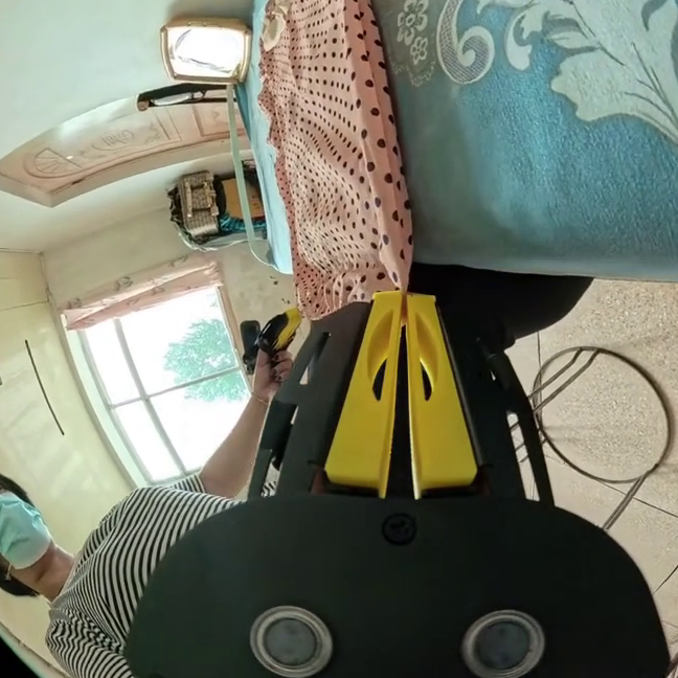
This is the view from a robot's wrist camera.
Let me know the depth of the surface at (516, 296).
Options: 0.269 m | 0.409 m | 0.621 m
0.269 m
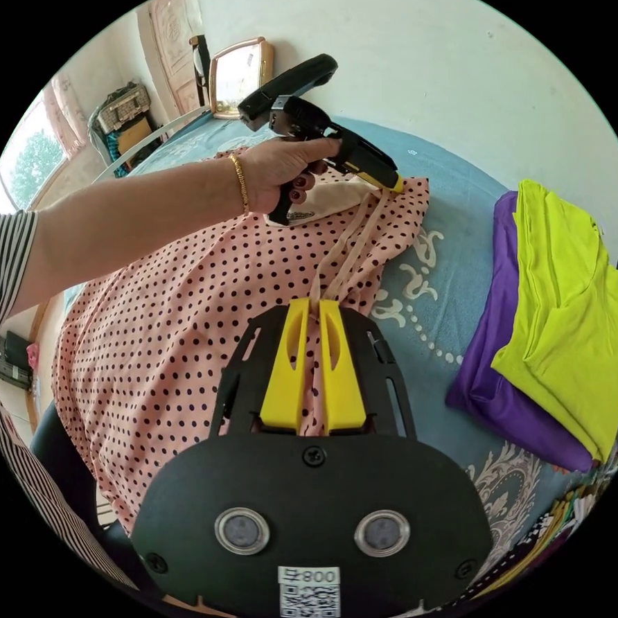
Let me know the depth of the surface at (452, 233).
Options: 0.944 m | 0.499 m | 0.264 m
0.264 m
